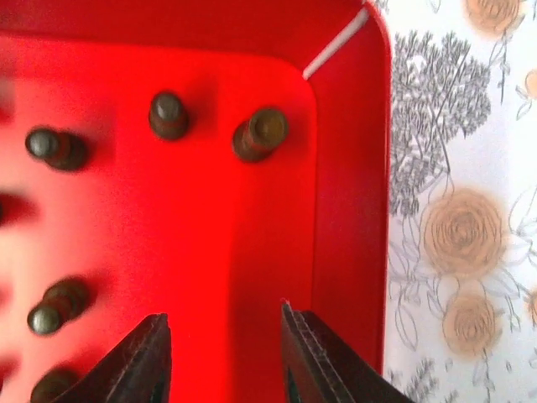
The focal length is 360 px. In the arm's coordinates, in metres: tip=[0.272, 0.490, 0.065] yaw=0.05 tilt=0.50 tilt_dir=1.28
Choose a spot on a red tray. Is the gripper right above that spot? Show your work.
Red tray: pixel (203, 235)
Where the gripper would land: (213, 292)
Gap right in the picture ≈ -0.004 m
Gap up in the picture ≈ 0.022 m
Picture right, in the arm's axes = (cos(yaw), sin(yaw)) = (cos(0.05), sin(0.05)) = (0.999, 0.050)
Picture up, in the arm's axes = (-sin(yaw), cos(yaw)) = (-0.050, 0.999)
Move = gap right × picture right + gap up × picture up = -0.004 × (0.999, 0.050) + 0.022 × (-0.050, 0.999) = (-0.005, 0.022) m
Goal = tip + move = (0.272, 0.490) + (-0.005, 0.022) = (0.267, 0.512) m
Distance to move = √((-0.005)² + 0.022²) = 0.023 m
Lined up (within 0.02 m)? 0.023 ≥ 0.02, so no
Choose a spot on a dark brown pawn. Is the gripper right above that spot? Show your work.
Dark brown pawn: pixel (260, 133)
Where the gripper would land: (213, 292)
Gap right in the picture ≈ 0.012 m
Gap up in the picture ≈ 0.056 m
Picture right, in the arm's axes = (cos(yaw), sin(yaw)) = (cos(0.05), sin(0.05)) = (0.999, 0.050)
Picture up, in the arm's axes = (-sin(yaw), cos(yaw)) = (-0.050, 0.999)
Move = gap right × picture right + gap up × picture up = 0.012 × (0.999, 0.050) + 0.056 × (-0.050, 0.999) = (0.009, 0.057) m
Goal = tip + move = (0.272, 0.490) + (0.009, 0.057) = (0.281, 0.547) m
Distance to move = √(0.009² + 0.057²) = 0.058 m
Lined up (within 0.02 m)? 0.058 ≥ 0.02, so no
